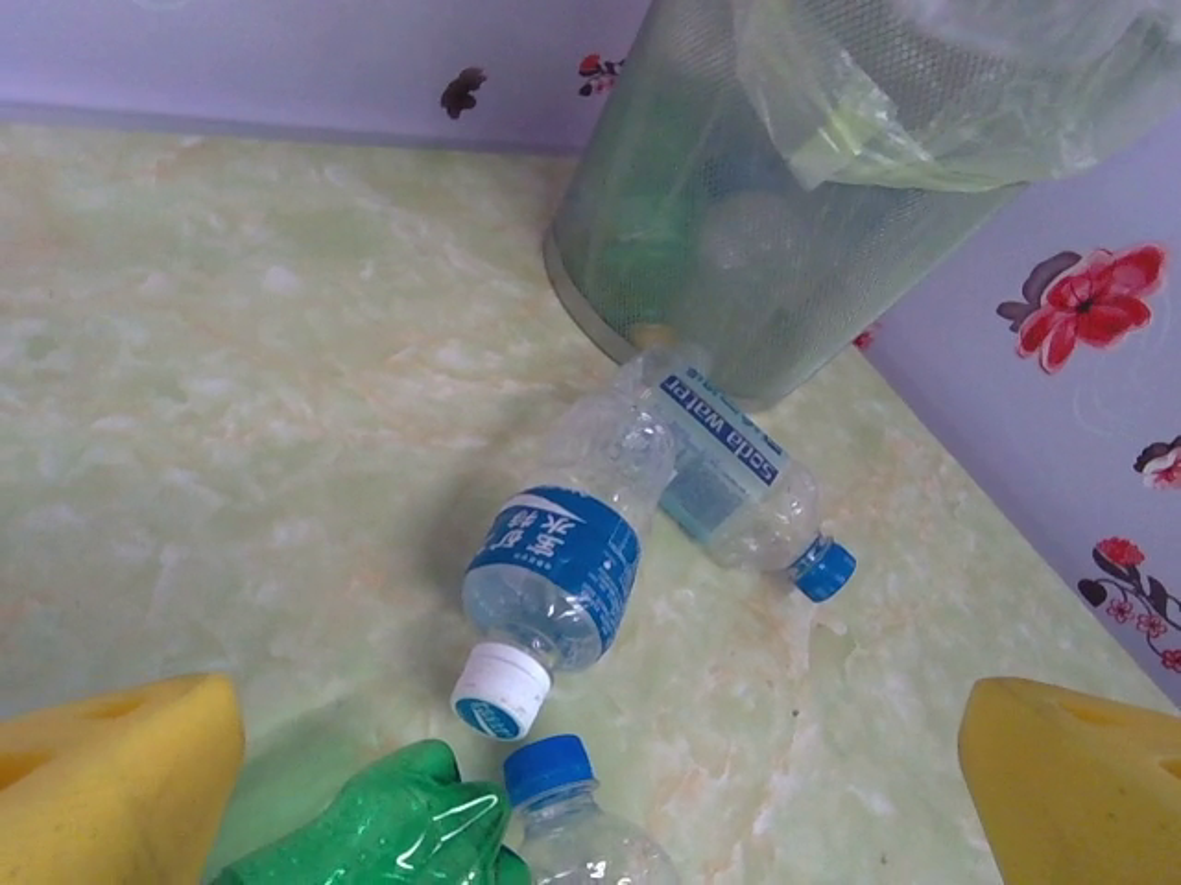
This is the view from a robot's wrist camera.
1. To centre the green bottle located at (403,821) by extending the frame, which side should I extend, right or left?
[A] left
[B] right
[A] left
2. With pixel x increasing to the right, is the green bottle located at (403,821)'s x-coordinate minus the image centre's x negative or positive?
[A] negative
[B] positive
[A] negative
